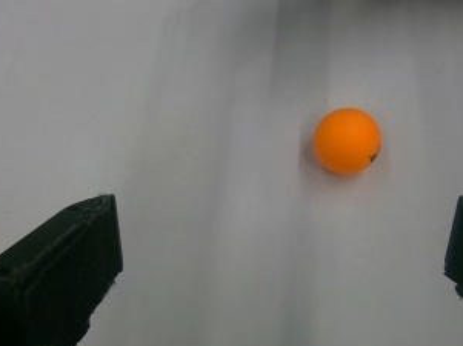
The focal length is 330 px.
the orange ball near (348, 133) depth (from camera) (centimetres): 18.9
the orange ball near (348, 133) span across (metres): 0.038
